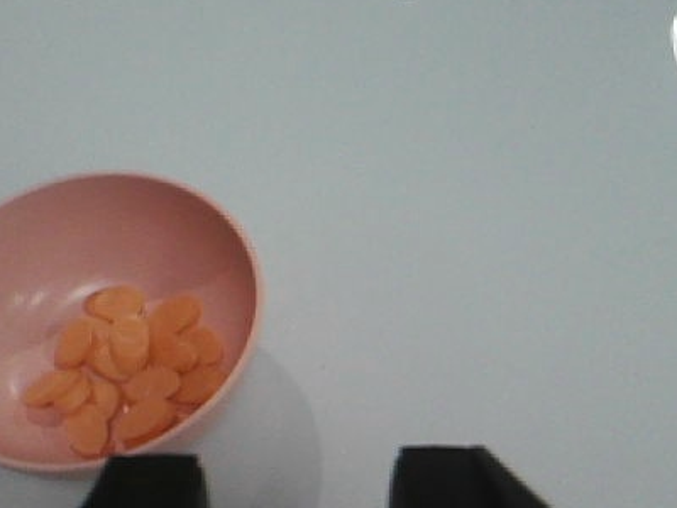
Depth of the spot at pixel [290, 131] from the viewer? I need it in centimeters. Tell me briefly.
Close to 44.2 centimetres.

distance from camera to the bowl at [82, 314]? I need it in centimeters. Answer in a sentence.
The bowl at [82, 314] sits about 37.3 centimetres away.

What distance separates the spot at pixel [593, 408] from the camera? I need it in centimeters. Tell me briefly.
About 34.9 centimetres.

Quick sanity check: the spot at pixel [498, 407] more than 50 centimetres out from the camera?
no

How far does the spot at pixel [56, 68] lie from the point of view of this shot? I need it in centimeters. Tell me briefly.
Maybe 47.4 centimetres.

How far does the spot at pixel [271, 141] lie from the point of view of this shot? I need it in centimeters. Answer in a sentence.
That's 43.8 centimetres.

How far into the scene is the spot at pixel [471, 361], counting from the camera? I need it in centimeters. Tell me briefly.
36.2 centimetres or so.

